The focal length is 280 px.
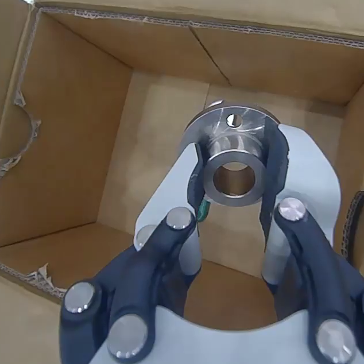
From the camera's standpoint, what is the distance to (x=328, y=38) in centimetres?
14.5

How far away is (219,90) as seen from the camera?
0.344 metres

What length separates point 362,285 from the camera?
6.9 cm

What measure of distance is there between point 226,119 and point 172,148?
252 millimetres

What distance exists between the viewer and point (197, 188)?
4.53 inches

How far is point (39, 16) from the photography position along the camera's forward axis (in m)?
0.249

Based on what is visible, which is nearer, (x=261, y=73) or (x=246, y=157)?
(x=246, y=157)

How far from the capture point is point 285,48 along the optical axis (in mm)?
174

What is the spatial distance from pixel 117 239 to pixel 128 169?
9.2cm

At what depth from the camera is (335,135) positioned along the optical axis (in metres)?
0.287

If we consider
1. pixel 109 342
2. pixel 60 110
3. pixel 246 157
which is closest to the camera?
pixel 109 342

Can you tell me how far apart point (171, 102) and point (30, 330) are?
0.902 feet

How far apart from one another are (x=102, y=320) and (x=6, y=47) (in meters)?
0.256

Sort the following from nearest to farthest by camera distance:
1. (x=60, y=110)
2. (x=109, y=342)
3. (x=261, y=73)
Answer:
(x=109, y=342) < (x=261, y=73) < (x=60, y=110)

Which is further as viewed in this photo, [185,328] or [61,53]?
[61,53]

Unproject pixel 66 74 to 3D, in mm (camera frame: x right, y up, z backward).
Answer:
(-120, 111, -299)

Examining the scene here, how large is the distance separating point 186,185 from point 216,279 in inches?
9.75

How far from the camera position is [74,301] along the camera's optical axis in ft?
0.257

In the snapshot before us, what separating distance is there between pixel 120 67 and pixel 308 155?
32.5 cm

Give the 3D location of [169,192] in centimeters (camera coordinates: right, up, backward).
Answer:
(-0.5, -0.4, -10.3)

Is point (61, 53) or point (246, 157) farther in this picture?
point (61, 53)

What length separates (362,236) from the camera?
164 mm

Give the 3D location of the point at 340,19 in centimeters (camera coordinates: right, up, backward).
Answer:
(9.1, 9.5, -13.6)
